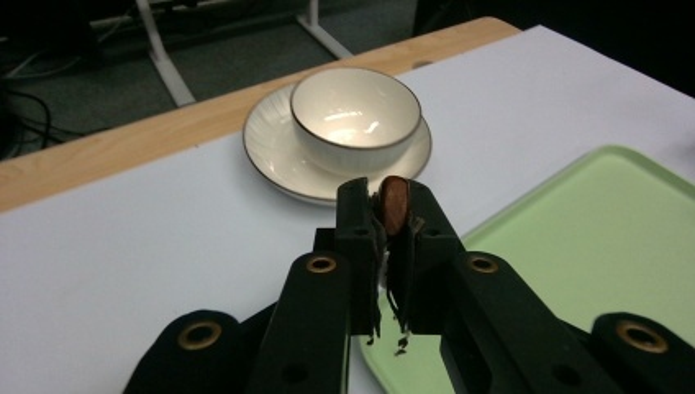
Q1. How much does the spoon at (395, 201) measure along its longest side? I need it in inches.
A1. 0.6

